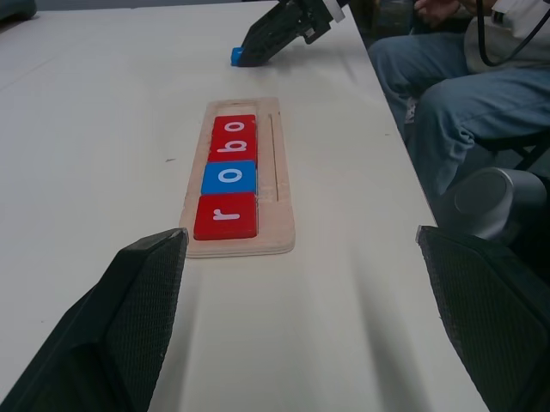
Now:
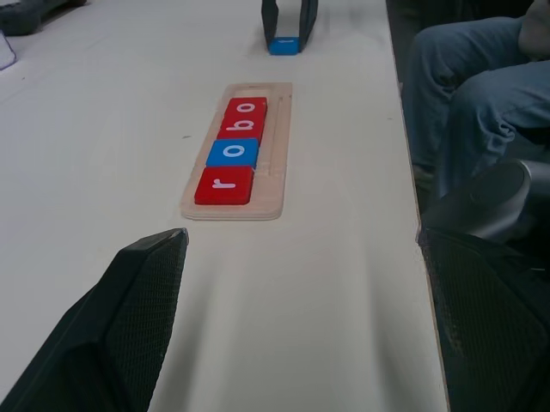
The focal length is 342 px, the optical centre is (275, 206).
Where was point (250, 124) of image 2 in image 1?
[243, 144]
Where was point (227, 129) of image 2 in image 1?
[218, 150]
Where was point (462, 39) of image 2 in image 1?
[414, 51]
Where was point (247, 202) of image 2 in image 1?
[256, 234]
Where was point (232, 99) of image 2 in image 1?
[217, 118]
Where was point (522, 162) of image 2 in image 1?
[502, 171]
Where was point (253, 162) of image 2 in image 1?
[254, 188]
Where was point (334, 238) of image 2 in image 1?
[358, 268]
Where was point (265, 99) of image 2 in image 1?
[253, 116]
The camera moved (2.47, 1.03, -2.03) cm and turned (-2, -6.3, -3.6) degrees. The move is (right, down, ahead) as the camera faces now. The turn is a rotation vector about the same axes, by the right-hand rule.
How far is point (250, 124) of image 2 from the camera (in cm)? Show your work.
Same point in image 1: (243, 144)
Lens distortion: small
With the camera's turn undone = (243, 144) rotated by (2, 6.3, 3.6) degrees = (285, 131)
Disparity in x = 285 - 250 = 35 px
Pixels from centre = 285 - 275 = 10 px
Depth = (focal length * move right - pixels from centre * move ahead) / disparity = (342 * 2.47 - 10 * (-2.03)) / 35 = (844.74 - (-20.3)) / 35 = 865.04 / 35 = 24.7 cm
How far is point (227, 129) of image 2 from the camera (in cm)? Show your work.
Same point in image 1: (218, 150)
Lens distortion: small
With the camera's turn undone = (218, 150) rotated by (2, 6.3, 3.6) degrees = (260, 136)
Disparity in x = 260 - 227 = 33 px
Pixels from centre = 260 - 275 = -15 px
Depth = (focal length * move right - pixels from centre * move ahead) / disparity = (342 * 2.47 - (-15) * (-2.03)) / 33 = (844.74 - 30.45) / 33 = 814.29 / 33 = 24.7 cm
